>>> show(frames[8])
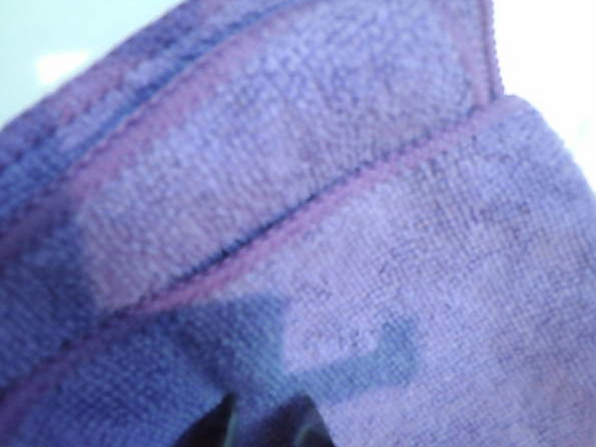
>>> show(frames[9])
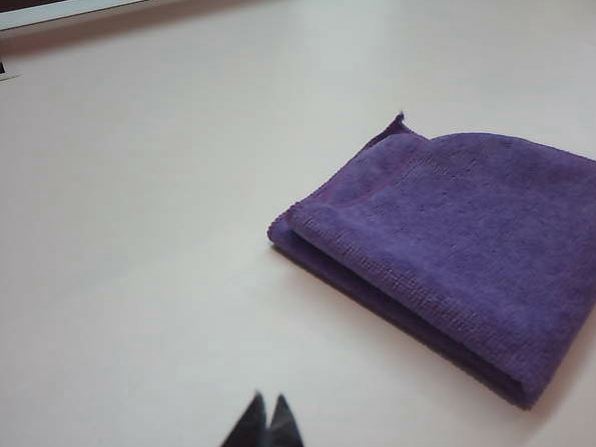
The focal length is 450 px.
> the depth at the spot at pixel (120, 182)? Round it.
32 cm
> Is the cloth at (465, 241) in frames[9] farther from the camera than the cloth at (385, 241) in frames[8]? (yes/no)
yes
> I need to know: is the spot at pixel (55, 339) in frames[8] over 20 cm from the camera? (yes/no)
no
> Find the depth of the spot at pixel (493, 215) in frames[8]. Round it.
12 cm
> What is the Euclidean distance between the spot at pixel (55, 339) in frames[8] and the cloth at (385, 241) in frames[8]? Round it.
7 cm
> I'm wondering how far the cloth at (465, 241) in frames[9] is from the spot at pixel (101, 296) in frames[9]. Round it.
19 cm
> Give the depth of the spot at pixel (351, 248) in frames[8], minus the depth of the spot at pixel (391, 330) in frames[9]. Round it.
-11 cm
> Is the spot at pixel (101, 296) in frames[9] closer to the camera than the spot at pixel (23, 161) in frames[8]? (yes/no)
no
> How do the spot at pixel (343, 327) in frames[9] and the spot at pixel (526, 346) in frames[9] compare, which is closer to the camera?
the spot at pixel (526, 346) in frames[9]
